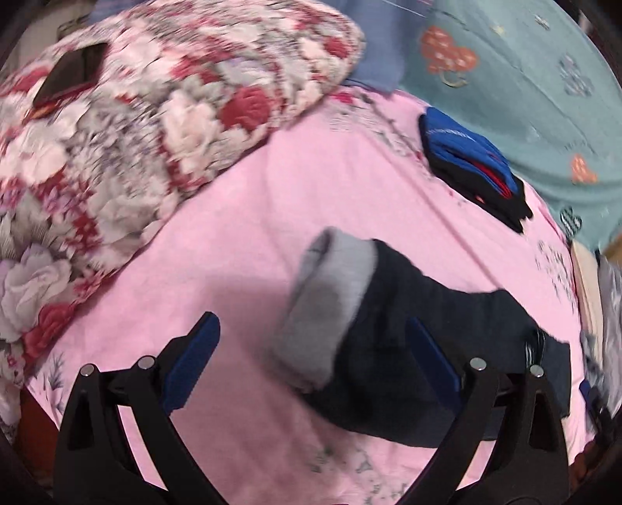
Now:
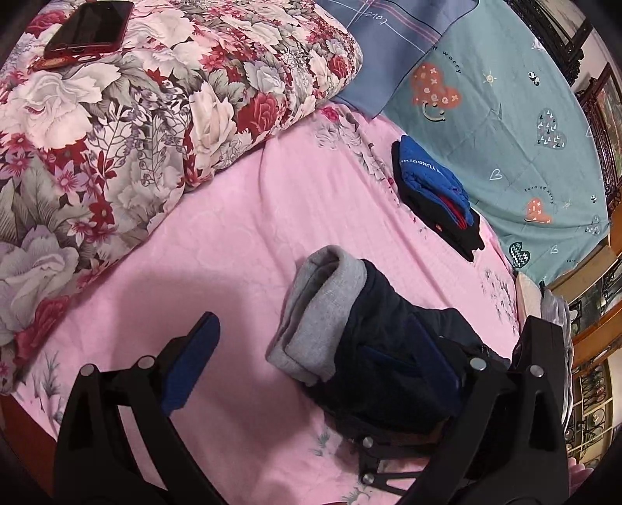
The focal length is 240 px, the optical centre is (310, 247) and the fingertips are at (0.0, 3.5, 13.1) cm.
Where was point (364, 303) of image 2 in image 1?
[377, 292]
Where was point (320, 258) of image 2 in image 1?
[321, 245]
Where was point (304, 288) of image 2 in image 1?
[307, 278]
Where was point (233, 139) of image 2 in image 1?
[223, 137]
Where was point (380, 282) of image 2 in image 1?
[397, 265]
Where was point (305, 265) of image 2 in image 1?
[306, 254]
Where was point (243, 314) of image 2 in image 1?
[245, 311]
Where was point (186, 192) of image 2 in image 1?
[186, 197]
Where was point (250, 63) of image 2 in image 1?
[225, 62]
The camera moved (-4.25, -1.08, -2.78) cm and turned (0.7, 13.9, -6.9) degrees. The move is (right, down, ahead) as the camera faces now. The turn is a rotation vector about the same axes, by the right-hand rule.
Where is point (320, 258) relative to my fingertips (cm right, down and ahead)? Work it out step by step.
Same point in image 1: (321, 245)
Lens distortion: small
Corrected for the turn = (321, 245) rotated by (-0.7, -13.9, 6.9) degrees = (262, 246)
Shift in x = 262 - 320 = -58 px
Pixels from centre = 262 - 310 = -48 px
Depth = (focal length · move right - pixels from centre · move ahead) / shift = (240 · (-4.25) - (-48) · (-2.78)) / (-58) = (-1020 - 133.44) / (-58) = -1153.44 / (-58) = 19.9 cm
Right of the camera = (x - centre x) · depth / focal length = (320 - 310) · 19.9 / 240 = 0.8 cm
Down from the camera = (y - centre y) · depth / focal length = (258 - 247) · 19.9 / 240 = 0.9 cm
Offset = (right, down, depth) - fingertips = (0.8, 0.9, 19.9) - (0.0, 3.5, 13.1) = (0.8, -2.6, 6.8) cm
Would the fingertips close on that exact spot? no
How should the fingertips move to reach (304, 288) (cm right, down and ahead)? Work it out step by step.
Same point in image 1: (307, 278)
Lens distortion: small
Corrected for the turn = (307, 278) rotated by (-0.7, -13.9, 6.9) degrees = (243, 278)
Shift in x = 243 - 304 = -61 px
Pixels from centre = 243 - 310 = -67 px
Depth = (focal length · move right - pixels from centre · move ahead) / shift = (240 · (-4.25) - (-67) · (-2.78)) / (-61) = (-1020 - 186.26) / (-61) = -1206.26 / (-61) = 19.8 cm
Right of the camera = (x - centre x) · depth / focal length = (304 - 310) · 19.8 / 240 = -0.5 cm
Down from the camera = (y - centre y) · depth / focal length = (288 - 247) · 19.8 / 240 = 3.4 cm
Offset = (right, down, depth) - fingertips = (-0.5, 3.4, 19.8) - (0.0, 3.5, 13.1) = (-0.5, -0.1, 6.7) cm
Would the fingertips close on that exact spot? no
